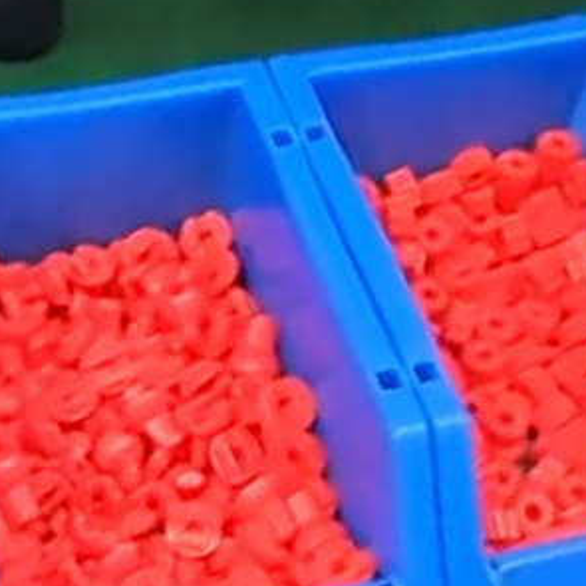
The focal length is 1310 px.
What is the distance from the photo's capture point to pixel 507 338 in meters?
0.420

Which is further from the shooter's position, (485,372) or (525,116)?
(525,116)

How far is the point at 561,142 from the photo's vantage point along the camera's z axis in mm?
449

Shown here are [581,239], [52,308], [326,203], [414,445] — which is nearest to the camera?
[414,445]

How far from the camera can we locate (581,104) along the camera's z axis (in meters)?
0.446

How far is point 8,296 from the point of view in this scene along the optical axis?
397 millimetres

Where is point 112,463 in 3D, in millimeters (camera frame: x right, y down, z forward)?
(-52, 49, 373)

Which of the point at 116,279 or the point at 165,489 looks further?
the point at 116,279

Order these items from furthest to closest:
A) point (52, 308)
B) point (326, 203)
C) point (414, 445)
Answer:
1. point (52, 308)
2. point (326, 203)
3. point (414, 445)

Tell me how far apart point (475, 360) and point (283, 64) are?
10.9 cm

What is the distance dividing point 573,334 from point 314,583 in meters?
0.137

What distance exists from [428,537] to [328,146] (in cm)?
12.0

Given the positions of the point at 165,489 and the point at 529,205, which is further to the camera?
the point at 529,205

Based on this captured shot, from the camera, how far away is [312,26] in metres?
0.589

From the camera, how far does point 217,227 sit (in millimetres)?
428

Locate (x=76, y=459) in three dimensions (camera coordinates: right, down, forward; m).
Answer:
(-0.063, 0.048, 0.374)

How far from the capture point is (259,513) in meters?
0.359

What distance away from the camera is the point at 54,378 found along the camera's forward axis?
39.0cm

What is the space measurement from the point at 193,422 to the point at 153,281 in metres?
0.056

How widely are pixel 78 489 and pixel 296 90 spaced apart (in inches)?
5.29

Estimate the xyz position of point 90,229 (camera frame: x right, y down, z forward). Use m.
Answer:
(-0.066, -0.021, 0.426)

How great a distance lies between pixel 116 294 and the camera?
0.419 meters

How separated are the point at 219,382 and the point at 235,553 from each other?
0.186ft
